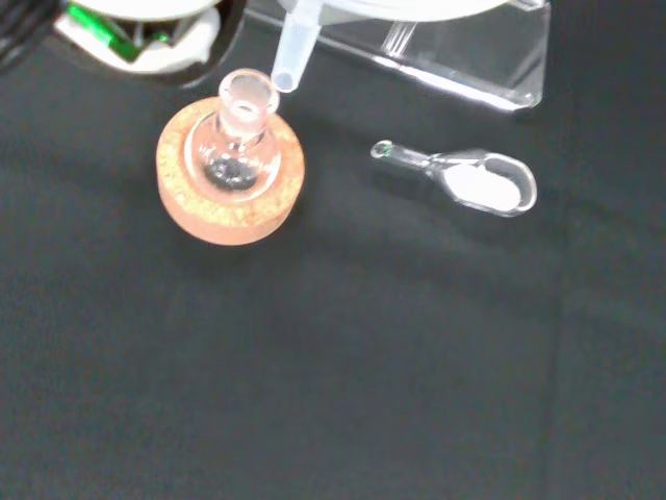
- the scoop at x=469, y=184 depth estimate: 40.1 cm
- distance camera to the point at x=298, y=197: 37.8 cm
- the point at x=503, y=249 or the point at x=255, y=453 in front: The point at x=255, y=453
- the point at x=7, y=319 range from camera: 31.7 cm
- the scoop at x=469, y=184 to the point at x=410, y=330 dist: 10.2 cm
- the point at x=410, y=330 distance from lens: 36.8 cm
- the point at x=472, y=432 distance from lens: 35.8 cm
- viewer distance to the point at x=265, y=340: 34.5 cm
